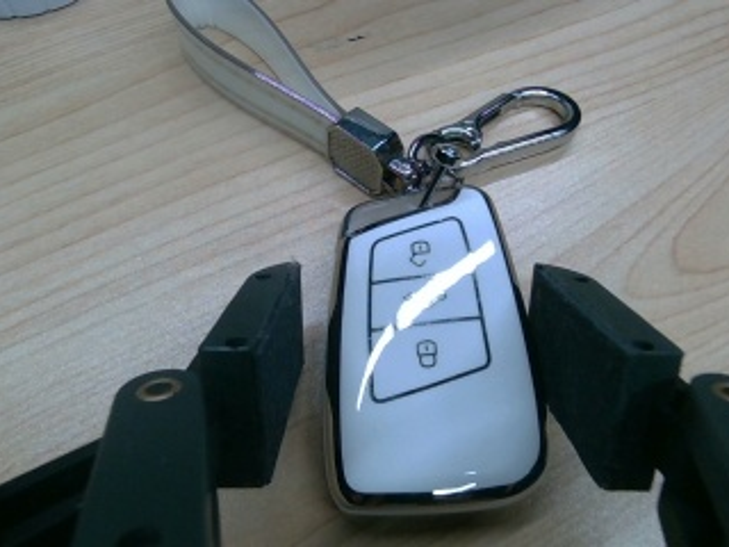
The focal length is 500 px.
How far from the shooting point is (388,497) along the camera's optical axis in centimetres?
8.4

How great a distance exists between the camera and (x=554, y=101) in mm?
144

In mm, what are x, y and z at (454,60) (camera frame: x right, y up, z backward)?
(29, 68, -157)

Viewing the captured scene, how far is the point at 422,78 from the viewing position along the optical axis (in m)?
0.153

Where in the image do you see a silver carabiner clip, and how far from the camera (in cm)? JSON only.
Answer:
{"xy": [525, 112], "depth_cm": 14.6}

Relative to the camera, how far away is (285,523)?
0.308ft

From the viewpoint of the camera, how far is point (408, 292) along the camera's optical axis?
0.337 feet

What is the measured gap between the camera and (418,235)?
0.359 ft

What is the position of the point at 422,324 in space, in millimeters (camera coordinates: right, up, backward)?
(12, -10, -99)

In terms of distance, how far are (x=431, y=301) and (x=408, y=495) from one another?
37mm

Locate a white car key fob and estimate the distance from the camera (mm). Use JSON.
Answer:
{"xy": [438, 365], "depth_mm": 94}

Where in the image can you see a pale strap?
(249, 74)

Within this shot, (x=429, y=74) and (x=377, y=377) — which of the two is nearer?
(x=377, y=377)

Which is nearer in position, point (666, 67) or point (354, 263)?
point (354, 263)

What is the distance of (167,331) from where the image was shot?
11.3 centimetres

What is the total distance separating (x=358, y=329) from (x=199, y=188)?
0.065m

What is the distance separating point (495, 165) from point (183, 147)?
0.088 m

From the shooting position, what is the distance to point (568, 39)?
0.162 meters

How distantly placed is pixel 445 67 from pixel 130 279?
0.112m
